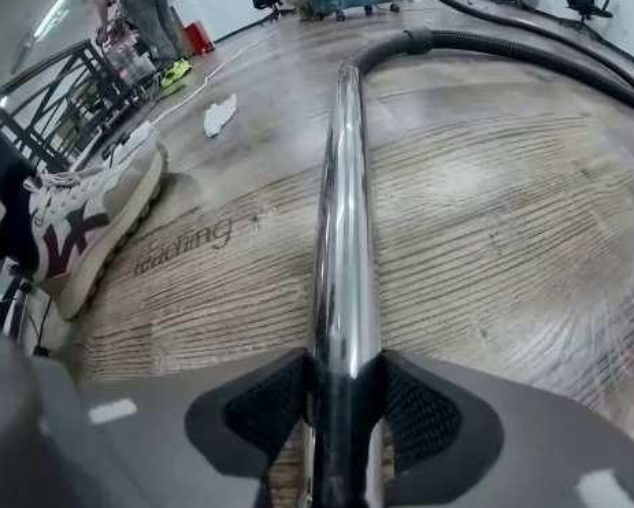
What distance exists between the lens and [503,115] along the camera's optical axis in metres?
0.146

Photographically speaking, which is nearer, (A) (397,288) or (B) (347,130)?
(A) (397,288)

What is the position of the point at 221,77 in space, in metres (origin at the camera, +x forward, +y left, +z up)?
(0.518, 0.319, 0.546)

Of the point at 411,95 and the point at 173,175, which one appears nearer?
the point at 411,95

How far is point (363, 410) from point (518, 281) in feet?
0.376

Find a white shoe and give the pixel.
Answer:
(88, 230)

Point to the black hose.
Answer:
(525, 52)

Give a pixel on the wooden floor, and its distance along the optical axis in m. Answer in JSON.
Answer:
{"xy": [538, 236], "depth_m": 0.094}

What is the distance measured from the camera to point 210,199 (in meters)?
0.205

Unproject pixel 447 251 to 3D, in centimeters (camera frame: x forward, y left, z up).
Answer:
(11.3, -8.0, 0.2)

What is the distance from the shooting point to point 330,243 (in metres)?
0.115

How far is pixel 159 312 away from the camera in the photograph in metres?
0.163

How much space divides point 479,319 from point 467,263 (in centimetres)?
3.4

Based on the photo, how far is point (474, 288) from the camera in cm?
9.8

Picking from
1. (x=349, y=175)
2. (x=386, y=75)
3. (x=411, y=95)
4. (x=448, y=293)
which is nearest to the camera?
(x=448, y=293)

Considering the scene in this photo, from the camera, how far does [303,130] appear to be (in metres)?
0.212

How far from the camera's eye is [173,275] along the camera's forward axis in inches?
6.87

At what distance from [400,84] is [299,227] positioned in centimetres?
24.6

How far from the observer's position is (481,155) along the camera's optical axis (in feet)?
0.440

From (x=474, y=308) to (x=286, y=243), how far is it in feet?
0.422
